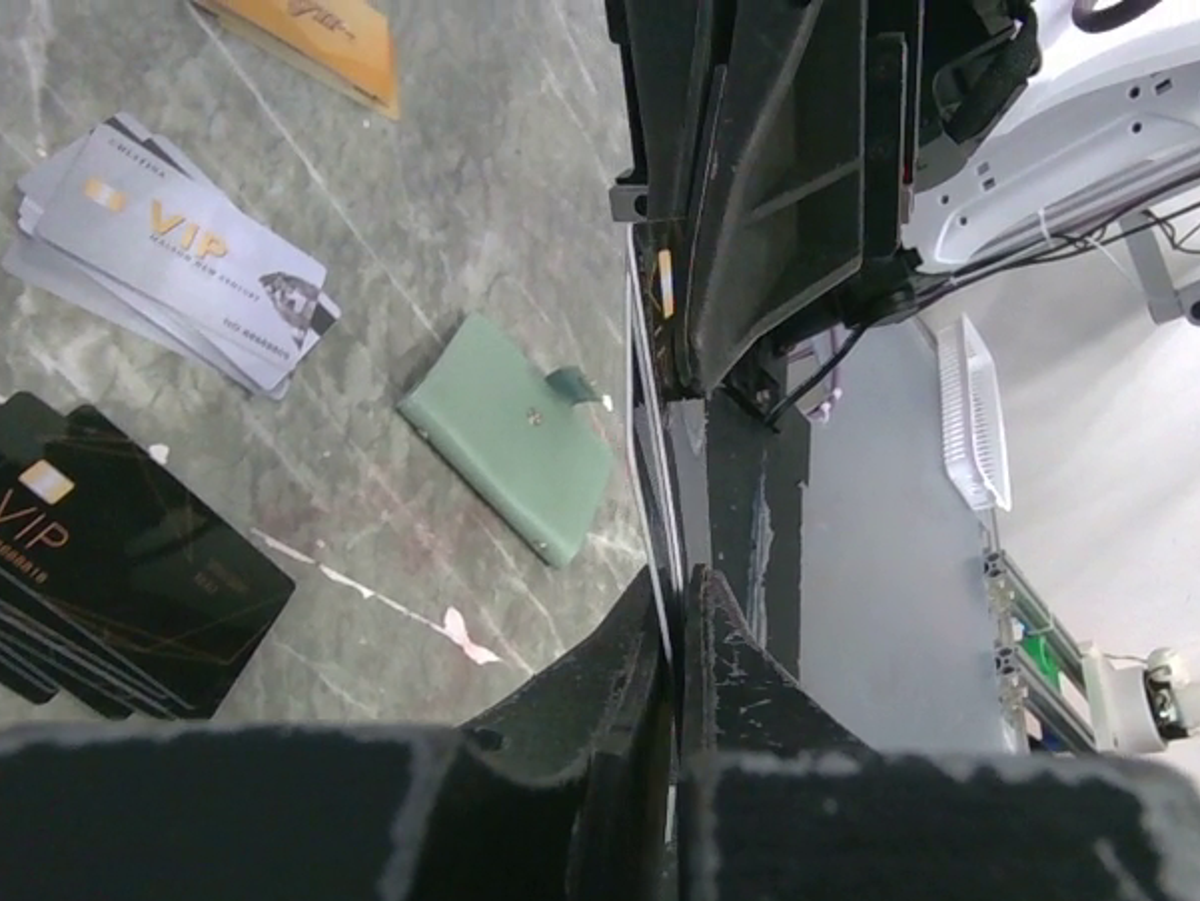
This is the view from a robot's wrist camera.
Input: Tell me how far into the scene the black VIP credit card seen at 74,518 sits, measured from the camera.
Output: It's about 24.8 centimetres away.
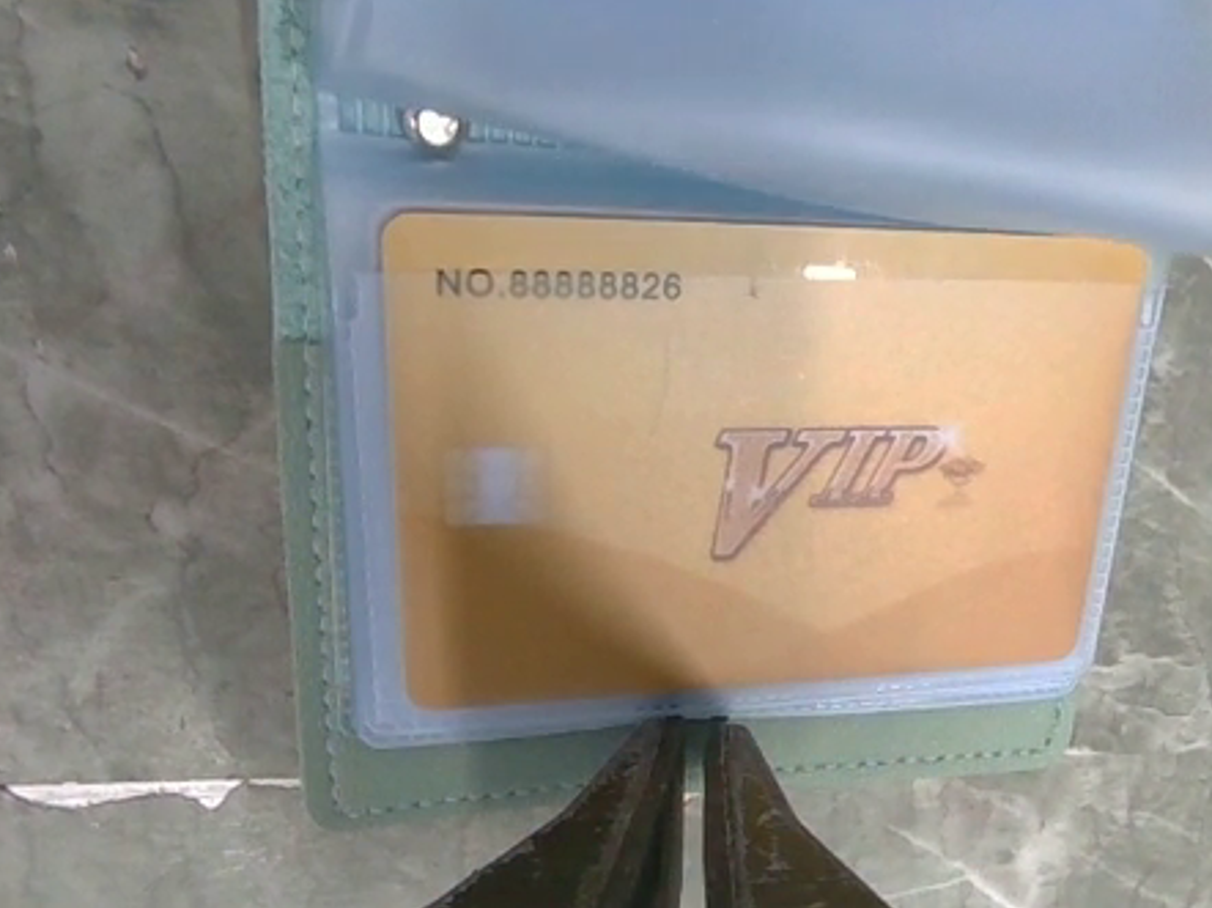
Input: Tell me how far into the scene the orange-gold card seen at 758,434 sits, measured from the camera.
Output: It's about 13.2 centimetres away.
